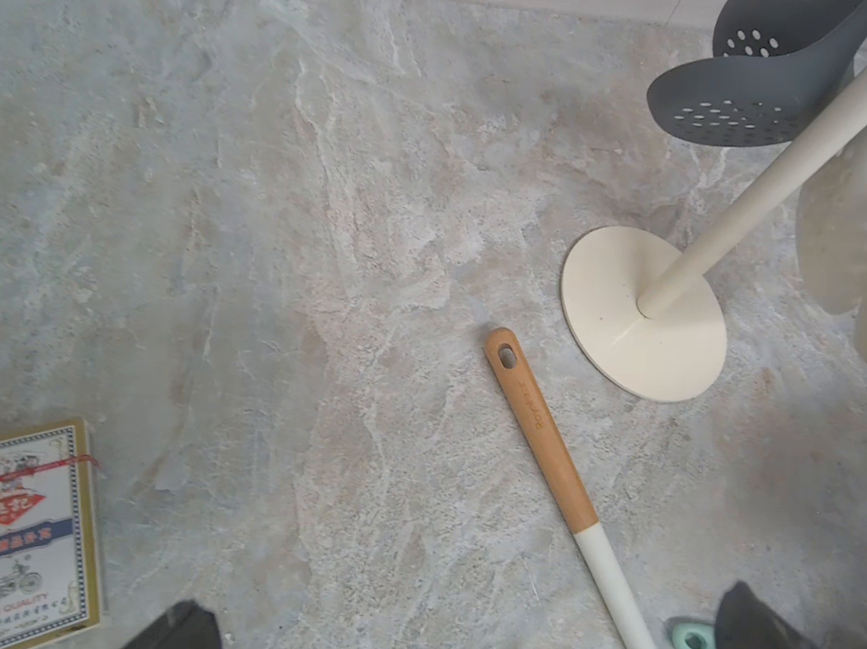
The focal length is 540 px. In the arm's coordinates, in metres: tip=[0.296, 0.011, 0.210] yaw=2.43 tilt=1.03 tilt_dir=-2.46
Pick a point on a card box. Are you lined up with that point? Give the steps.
Card box: pixel (9, 549)
Going straight down, the gripper lands at: (356, 638)
Gap right in the picture ≈ -0.149 m
Gap up in the picture ≈ 0.031 m
Picture right, in the arm's axes = (cos(yaw), sin(yaw)) = (cos(2.43), sin(2.43)) = (-0.757, 0.653)
Picture up, in the arm's axes = (-sin(yaw), cos(yaw)) = (-0.653, -0.757)
Move = gap right · picture right + gap up · picture up = -0.149 · (-0.757, 0.653) + 0.031 · (-0.653, -0.757) = (0.093, -0.121) m
Goal = tip + move = (0.296, 0.011) + (0.093, -0.121) = (0.389, -0.110) m
Distance to move = √(0.093² + (-0.121)²) = 0.153 m
Lined up (within 0.02 m)? 0.153 ≥ 0.02, so no
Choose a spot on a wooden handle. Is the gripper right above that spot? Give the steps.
Wooden handle: pixel (541, 433)
Going straight down, the gripper lands at: (356, 638)
Gap right in the picture ≈ 0.097 m
Gap up in the picture ≈ 0.099 m
Picture right, in the arm's axes = (cos(yaw), sin(yaw)) = (cos(2.43), sin(2.43)) = (-0.757, 0.653)
Picture up, in the arm's axes = (-sin(yaw), cos(yaw)) = (-0.653, -0.757)
Move = gap right · picture right + gap up · picture up = 0.097 · (-0.757, 0.653) + 0.099 · (-0.653, -0.757) = (-0.138, -0.012) m
Goal = tip + move = (0.296, 0.011) + (-0.138, -0.012) = (0.158, -0.001) m
Distance to move = √((-0.138)² + (-0.012)²) = 0.139 m
Lined up (within 0.02 m)? 0.139 ≥ 0.02, so no
